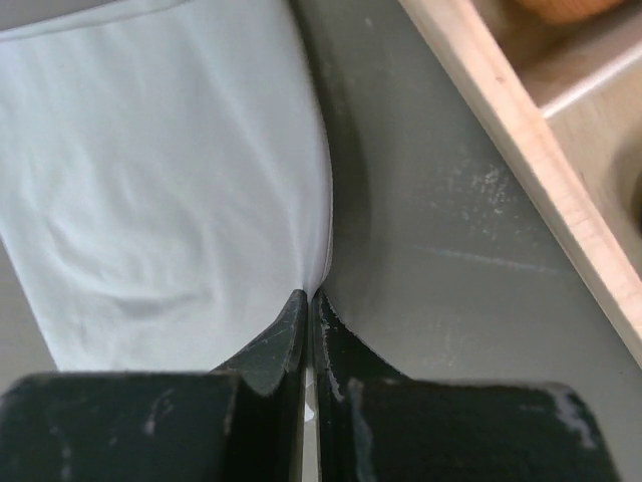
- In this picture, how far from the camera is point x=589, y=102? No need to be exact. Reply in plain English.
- Point x=589, y=102 sits about 4 inches away.
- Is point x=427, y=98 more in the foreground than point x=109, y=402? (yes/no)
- No
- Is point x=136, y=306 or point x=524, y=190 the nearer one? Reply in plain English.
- Point x=524, y=190 is in front.
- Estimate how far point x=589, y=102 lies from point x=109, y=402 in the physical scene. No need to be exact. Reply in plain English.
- Roughly 5 inches in a straight line.
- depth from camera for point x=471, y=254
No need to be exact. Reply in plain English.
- Estimated at 6 inches.
